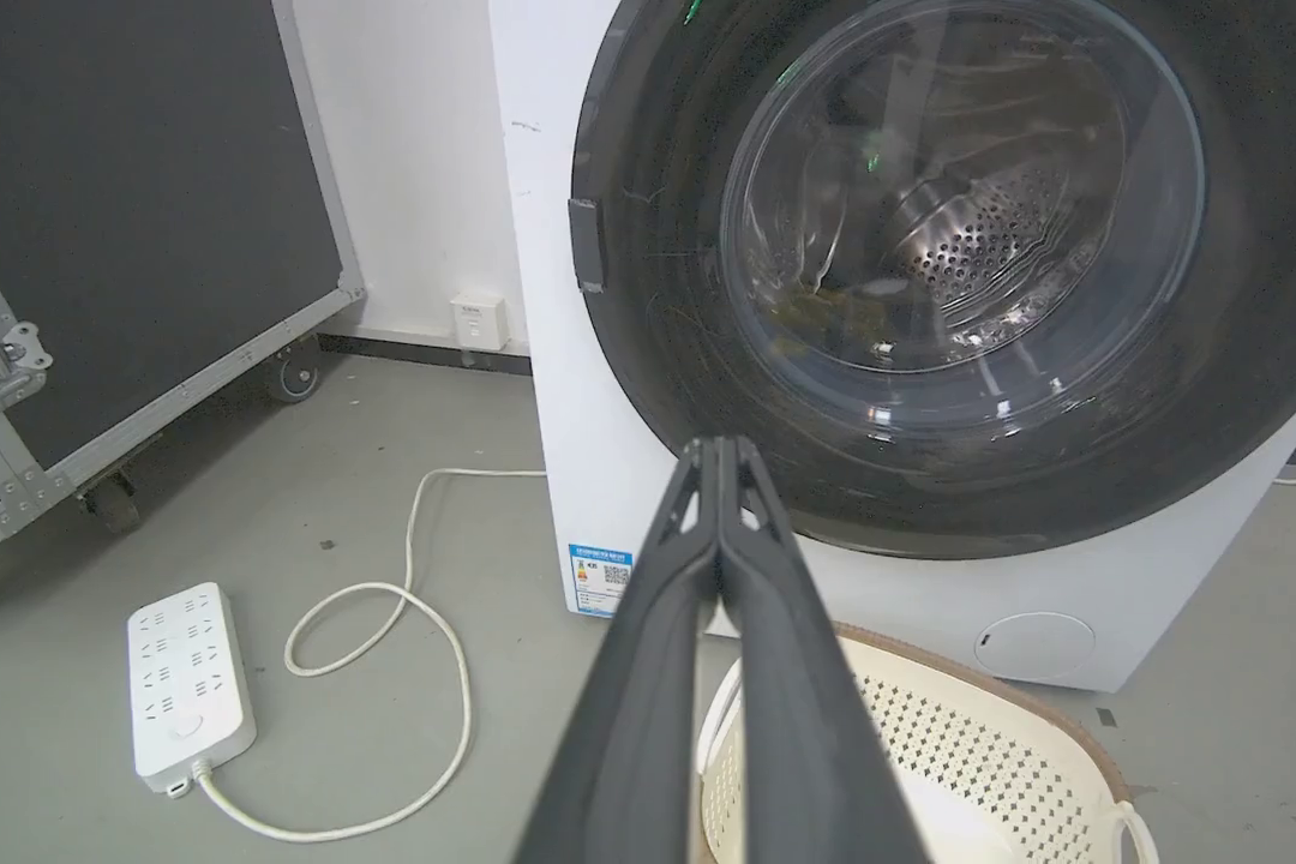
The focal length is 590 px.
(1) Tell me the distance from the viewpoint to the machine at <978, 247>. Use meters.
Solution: approx. 0.427m
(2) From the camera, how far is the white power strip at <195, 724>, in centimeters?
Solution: approx. 54.8cm
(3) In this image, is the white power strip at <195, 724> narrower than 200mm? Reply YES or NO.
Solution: YES
